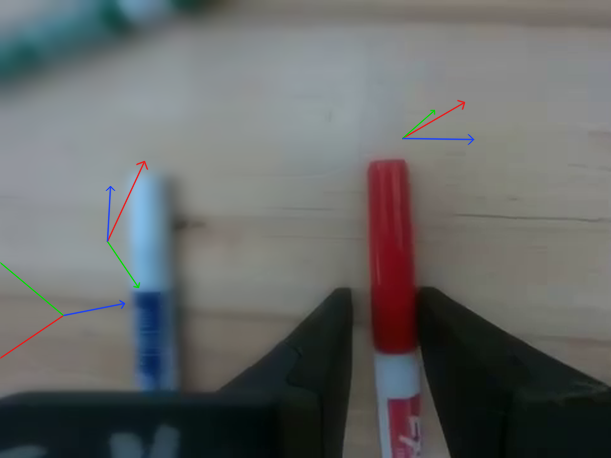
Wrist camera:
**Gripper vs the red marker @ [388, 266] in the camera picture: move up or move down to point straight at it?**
up

